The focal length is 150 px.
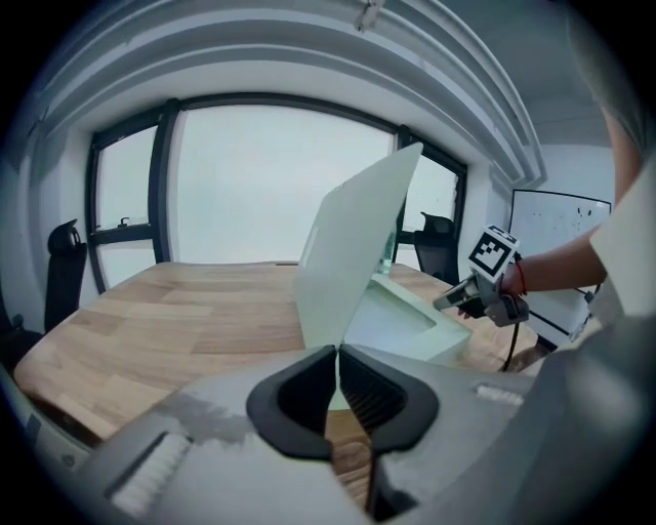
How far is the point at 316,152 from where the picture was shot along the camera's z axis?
875 mm

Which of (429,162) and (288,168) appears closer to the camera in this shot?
(288,168)

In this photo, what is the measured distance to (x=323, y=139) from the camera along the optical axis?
86.0 centimetres

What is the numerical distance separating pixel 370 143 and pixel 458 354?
1.280 meters

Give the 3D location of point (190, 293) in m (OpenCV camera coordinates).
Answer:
(-0.397, 0.082, 0.343)

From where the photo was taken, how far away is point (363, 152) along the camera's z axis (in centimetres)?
94.9

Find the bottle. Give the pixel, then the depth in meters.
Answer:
(388, 255), 0.667 meters

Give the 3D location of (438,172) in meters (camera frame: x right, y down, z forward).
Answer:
(0.979, -0.843, 1.128)

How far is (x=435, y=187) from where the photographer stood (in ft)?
3.808

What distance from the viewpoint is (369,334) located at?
0.880 feet

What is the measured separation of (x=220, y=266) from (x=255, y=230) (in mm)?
408

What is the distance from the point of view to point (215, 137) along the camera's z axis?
67.3 centimetres

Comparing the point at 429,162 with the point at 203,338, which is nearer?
the point at 203,338

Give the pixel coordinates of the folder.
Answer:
(410, 324)

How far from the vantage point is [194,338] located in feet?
0.685

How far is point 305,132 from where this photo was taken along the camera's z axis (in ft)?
2.682

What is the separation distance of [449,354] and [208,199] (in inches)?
49.37

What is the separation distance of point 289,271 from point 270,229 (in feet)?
1.567

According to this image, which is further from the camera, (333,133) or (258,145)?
(333,133)
